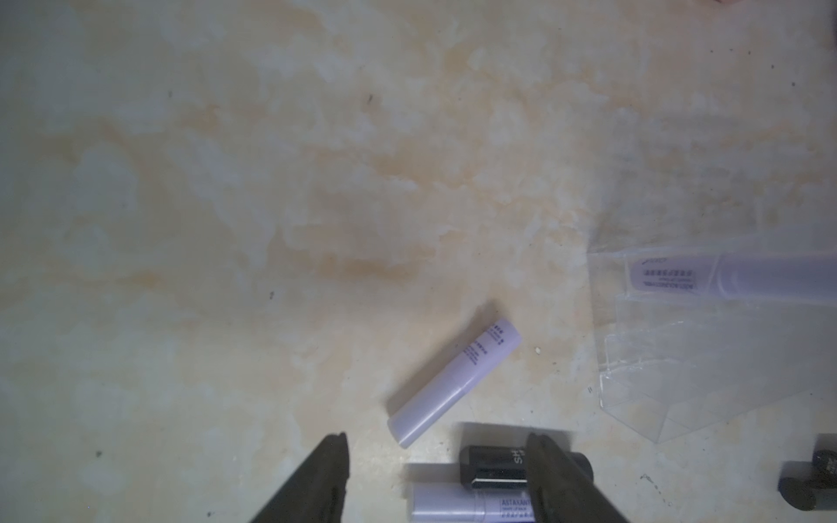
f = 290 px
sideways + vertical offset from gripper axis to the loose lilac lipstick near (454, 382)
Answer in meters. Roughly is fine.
right 0.01 m / down 0.02 m
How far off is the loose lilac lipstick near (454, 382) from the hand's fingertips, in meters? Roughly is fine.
0.05 m
